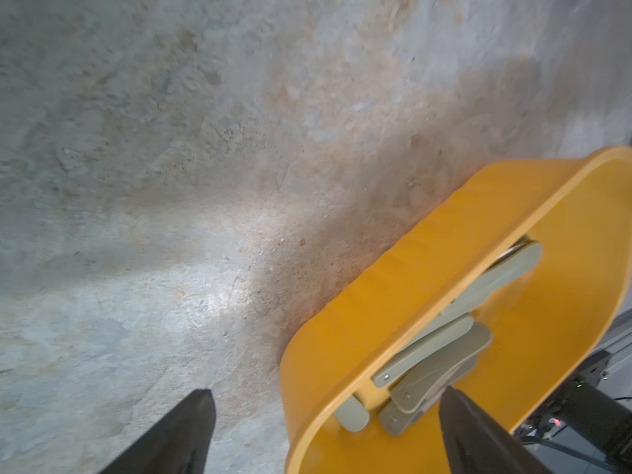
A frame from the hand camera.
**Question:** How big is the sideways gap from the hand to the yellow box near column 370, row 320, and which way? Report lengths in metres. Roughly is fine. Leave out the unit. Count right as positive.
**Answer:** 0.02

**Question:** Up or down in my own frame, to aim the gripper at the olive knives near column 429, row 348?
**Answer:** down

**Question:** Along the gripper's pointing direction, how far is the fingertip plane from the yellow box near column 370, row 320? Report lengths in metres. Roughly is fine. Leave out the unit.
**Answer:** 0.04

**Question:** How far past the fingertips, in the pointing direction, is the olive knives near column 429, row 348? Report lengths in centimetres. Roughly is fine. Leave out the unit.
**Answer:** 9

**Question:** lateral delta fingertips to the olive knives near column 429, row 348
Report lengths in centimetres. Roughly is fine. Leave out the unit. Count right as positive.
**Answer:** 8

